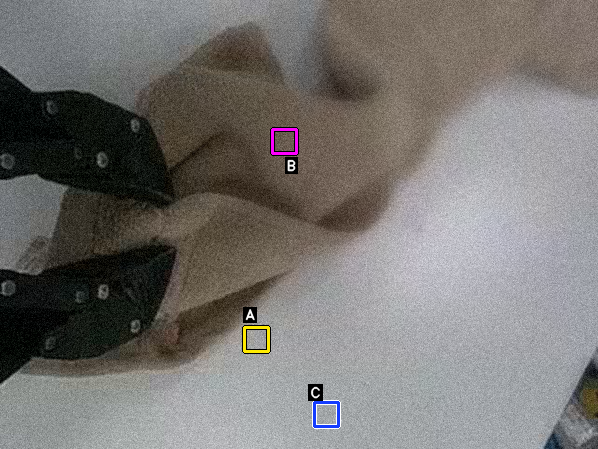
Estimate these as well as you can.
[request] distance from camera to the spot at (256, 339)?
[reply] 276mm.
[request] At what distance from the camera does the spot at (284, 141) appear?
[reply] 213mm.
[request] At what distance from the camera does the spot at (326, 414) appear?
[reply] 299mm.
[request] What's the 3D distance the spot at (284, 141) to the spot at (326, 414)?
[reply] 205mm.
